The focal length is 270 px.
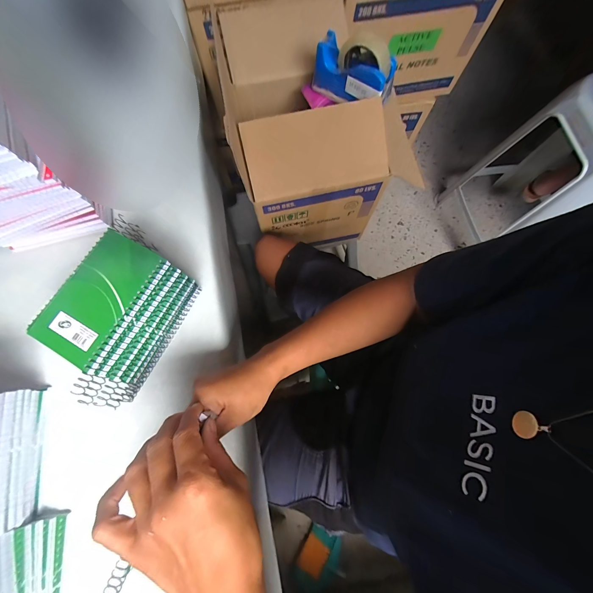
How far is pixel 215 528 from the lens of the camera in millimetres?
169

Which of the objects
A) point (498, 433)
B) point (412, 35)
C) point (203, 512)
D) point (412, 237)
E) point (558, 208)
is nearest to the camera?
point (203, 512)

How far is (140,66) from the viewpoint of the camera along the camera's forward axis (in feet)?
2.235

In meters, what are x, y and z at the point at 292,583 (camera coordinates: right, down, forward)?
(-0.015, 0.948, 0.884)

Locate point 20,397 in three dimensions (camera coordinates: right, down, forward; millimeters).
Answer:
(-300, 110, 290)

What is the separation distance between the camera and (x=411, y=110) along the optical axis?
0.870 meters

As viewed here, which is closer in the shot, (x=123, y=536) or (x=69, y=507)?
(x=123, y=536)

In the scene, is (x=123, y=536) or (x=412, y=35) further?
(x=412, y=35)

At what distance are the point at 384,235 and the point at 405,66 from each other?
0.622 meters

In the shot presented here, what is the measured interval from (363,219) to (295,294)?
330mm

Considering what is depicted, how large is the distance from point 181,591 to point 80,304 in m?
0.252

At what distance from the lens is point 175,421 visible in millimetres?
219

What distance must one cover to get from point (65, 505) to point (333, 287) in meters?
0.446

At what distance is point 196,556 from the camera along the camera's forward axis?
0.540 ft

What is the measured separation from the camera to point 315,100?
0.586 metres

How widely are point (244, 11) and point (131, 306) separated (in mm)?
691

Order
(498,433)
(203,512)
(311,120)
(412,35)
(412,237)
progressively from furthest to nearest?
(412,237)
(412,35)
(311,120)
(498,433)
(203,512)

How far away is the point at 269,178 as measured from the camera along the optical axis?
51.8 cm

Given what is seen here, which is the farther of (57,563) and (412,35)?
(412,35)

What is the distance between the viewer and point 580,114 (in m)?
0.694

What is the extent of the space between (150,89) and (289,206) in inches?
22.35

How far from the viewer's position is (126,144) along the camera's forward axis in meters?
0.856

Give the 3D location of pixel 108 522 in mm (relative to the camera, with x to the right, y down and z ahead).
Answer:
(-124, 149, 176)
